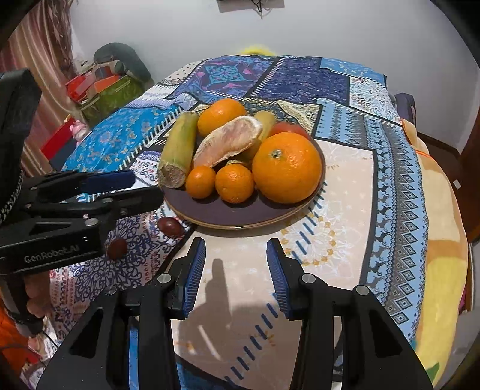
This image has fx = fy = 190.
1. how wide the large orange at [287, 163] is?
roughly 5.7 cm
